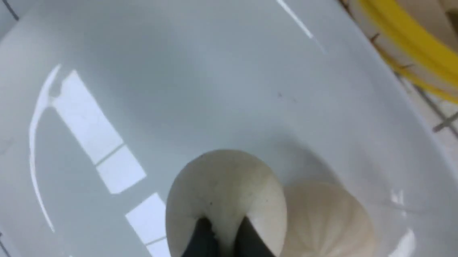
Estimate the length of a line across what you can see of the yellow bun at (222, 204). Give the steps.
Actual size ≈ 4.2 cm
Edge pixels: (166, 208), (284, 200)
Size in the image = √((284 − 166)² + (208 − 200)²) = 118 px
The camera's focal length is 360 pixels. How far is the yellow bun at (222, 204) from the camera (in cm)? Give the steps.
Distance from the camera = focal length × actual size / size in the image = 360 × 4.2 / 118 = 12.8 cm
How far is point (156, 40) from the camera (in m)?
0.206
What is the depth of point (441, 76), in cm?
12.2
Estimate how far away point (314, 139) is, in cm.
18.5
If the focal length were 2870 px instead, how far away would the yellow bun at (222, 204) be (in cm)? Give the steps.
Distance from the camera = focal length × actual size / size in the image = 2870 × 4.2 / 118 = 102.2 cm
